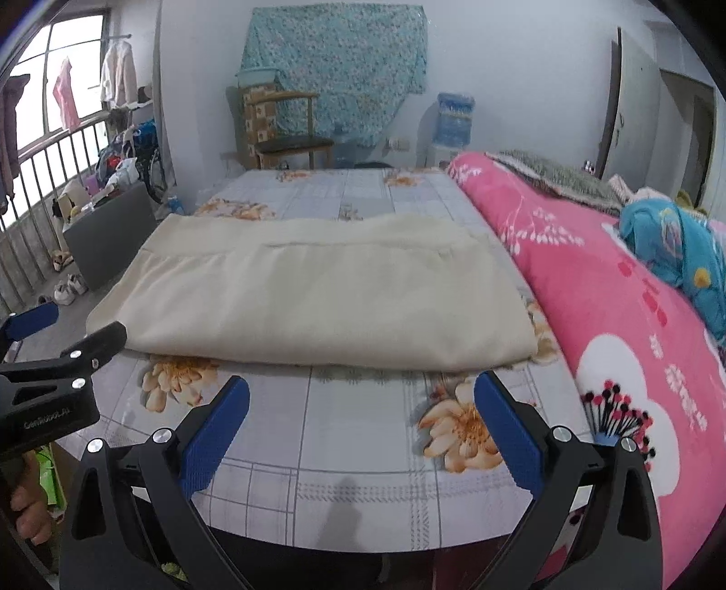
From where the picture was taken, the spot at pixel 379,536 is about 5.4 inches away.
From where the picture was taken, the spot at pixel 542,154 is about 65.2 inches away.
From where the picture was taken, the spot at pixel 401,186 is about 23.7 inches away.
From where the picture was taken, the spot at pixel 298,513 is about 5.8 inches away.
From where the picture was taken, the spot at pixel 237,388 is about 4.0 inches away.
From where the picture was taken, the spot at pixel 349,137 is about 70.7 inches away.
